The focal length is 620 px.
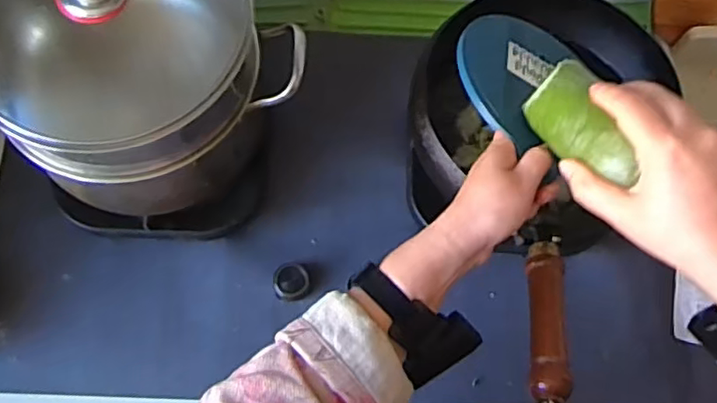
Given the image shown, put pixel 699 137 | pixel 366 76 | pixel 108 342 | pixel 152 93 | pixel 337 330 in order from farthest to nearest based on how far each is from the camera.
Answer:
pixel 366 76, pixel 108 342, pixel 152 93, pixel 337 330, pixel 699 137

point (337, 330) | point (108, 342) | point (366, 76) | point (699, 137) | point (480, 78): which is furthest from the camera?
point (366, 76)

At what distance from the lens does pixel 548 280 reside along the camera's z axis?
1.781 feet

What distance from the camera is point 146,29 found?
0.599 meters

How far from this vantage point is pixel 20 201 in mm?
763

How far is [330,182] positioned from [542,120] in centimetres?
35.1

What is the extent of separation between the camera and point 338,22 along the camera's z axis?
2.910ft

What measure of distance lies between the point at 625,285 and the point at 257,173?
0.446 m

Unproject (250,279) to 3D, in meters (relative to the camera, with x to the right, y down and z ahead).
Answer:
(-0.124, 0.089, 0.702)

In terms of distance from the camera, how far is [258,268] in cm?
70.7

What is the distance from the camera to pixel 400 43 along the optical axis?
32.52 inches

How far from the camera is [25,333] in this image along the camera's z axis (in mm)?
683

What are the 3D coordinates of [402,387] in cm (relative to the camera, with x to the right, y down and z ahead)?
(3.2, 13.7, 45.4)

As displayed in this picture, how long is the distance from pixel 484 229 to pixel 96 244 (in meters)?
0.470

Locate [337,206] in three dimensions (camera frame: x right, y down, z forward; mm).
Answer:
(-27, 6, 786)

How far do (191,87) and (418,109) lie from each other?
23.5cm

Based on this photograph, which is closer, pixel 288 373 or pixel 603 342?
pixel 288 373

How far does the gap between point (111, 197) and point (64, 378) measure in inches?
9.06

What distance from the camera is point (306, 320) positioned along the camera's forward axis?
17.88 inches

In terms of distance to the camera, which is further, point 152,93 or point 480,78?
point 152,93

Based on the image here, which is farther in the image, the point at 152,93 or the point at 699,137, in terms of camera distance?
the point at 152,93

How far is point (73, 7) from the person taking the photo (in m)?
0.504

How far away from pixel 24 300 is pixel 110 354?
11.9 centimetres
